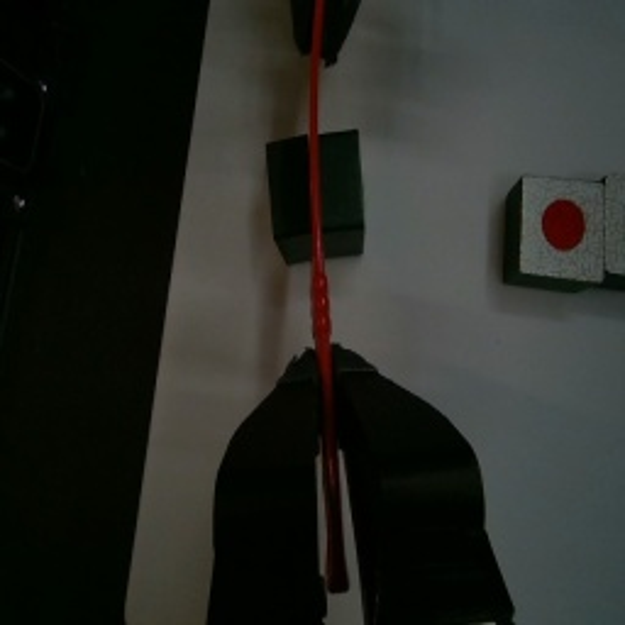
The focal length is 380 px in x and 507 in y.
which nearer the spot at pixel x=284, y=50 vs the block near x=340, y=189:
the block near x=340, y=189
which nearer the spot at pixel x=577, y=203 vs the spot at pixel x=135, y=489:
the spot at pixel x=577, y=203
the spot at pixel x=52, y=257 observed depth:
190 millimeters
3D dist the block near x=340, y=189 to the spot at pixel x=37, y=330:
158 millimeters
